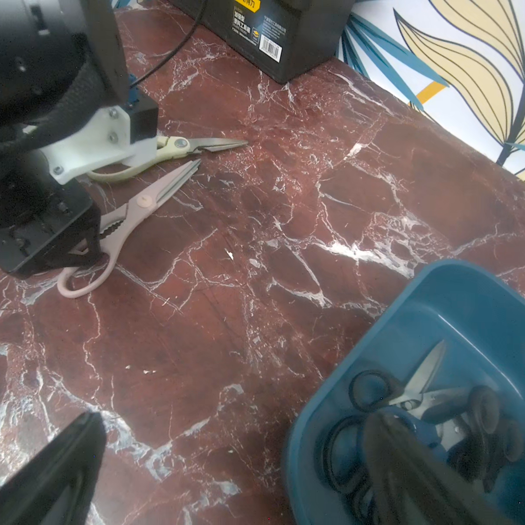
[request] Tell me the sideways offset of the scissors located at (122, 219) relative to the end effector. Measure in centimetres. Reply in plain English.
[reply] Laterally, the scissors located at (122, 219) lies away from the gripper tips by 11.7 centimetres to the left.
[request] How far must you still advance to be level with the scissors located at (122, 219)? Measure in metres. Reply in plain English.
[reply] The approach depth from the fingertips to the scissors located at (122, 219) is about 0.226 metres.
